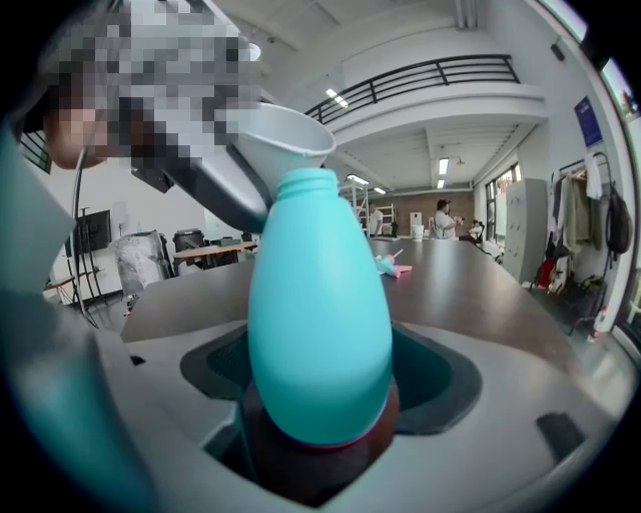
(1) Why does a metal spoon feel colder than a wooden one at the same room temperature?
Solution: Metal conducts heat away from your hand faster than wood does.
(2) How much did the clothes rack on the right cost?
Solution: Can't tell from the photo
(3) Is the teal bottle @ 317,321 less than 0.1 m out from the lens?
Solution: Yes
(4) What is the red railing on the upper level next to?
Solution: The railing on the upper level is black, not red, and it runs along the edge of a white balcony.
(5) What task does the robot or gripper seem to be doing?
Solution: Handling a bottle at a table
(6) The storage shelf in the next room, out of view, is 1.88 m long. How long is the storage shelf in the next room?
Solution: 1.88 m
